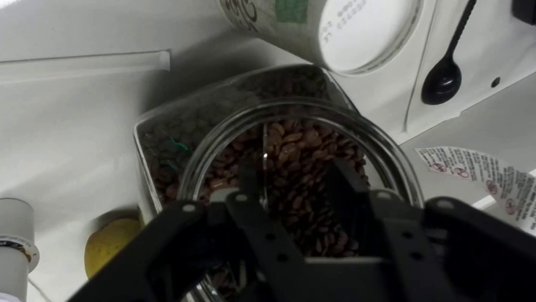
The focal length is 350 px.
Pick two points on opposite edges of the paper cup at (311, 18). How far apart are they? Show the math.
True size ≈ 12.2 cm
Edges: (227, 18), (417, 18)
Size in the image = 417 - 227 = 190 px
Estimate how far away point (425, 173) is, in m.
0.38
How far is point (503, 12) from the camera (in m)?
0.35
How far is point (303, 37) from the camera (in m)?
0.17
